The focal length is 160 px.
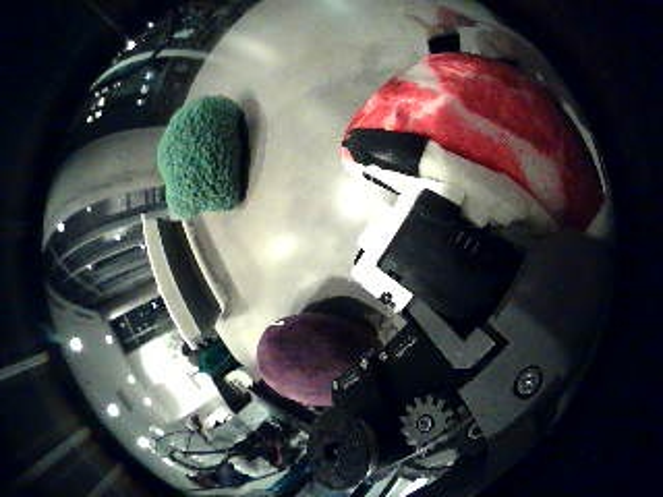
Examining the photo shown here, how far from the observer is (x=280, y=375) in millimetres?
80

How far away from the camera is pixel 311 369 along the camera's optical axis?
7.9cm

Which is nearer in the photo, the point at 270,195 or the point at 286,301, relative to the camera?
the point at 270,195

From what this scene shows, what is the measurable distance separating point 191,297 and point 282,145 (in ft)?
0.99

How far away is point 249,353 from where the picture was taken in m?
0.37

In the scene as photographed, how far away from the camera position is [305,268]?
150mm

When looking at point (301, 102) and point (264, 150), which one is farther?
point (264, 150)

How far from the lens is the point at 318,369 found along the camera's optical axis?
0.08 m

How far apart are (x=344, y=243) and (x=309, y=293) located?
0.231 feet

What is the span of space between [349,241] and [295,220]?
5.5 cm

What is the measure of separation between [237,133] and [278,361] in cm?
20.8

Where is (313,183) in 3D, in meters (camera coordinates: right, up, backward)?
(-0.012, 0.050, -0.121)

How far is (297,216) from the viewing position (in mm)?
139

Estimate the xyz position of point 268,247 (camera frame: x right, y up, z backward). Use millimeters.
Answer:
(-69, -3, -173)

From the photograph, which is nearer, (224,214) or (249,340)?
(224,214)

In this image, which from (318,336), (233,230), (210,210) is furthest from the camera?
(233,230)

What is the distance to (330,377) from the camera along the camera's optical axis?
7.6 cm

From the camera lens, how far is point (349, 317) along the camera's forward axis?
0.14 meters

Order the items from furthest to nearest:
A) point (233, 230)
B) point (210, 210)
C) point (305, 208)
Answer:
point (233, 230) → point (210, 210) → point (305, 208)

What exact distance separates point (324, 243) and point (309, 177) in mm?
57

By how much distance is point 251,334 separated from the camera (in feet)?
0.97

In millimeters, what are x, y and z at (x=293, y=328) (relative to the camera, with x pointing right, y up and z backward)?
(-26, -61, -104)

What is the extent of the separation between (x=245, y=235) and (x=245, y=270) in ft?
0.20
